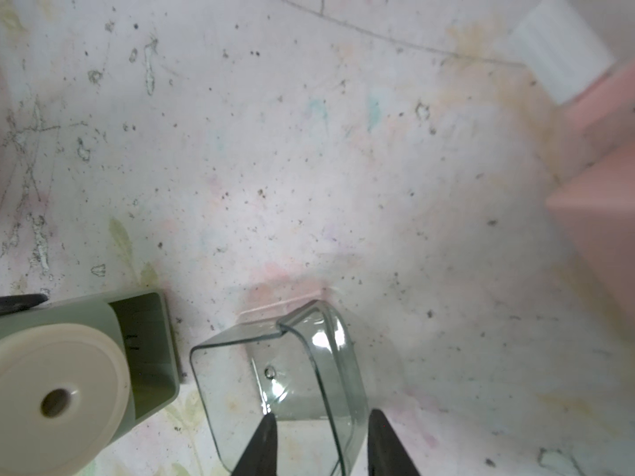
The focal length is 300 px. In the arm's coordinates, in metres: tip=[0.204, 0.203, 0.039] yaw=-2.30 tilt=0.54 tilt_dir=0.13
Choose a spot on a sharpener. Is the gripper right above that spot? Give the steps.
Sharpener: pixel (22, 404)
Spot straight below the gripper: (345, 392)
Error right in the picture: about -0.093 m
Error up in the picture: about 0.004 m
Picture right, in the arm's axes = (cos(yaw), sin(yaw)) = (cos(-2.30), sin(-2.30)) = (-0.666, -0.746)
Picture up, in the arm's axes = (-sin(yaw), cos(yaw)) = (0.746, -0.666)
Move = error right * picture right + error up * picture up = -0.093 * (-0.666, -0.746) + 0.004 * (0.746, -0.666) = (0.065, 0.067) m
Target = tip + move = (0.204, 0.203) + (0.065, 0.067) = (0.269, 0.270) m
Length of the move = sqrt(0.065^2 + 0.067^2) = 0.093 m
Lined up (within 0.02 m)? 0.093 >= 0.02, so no
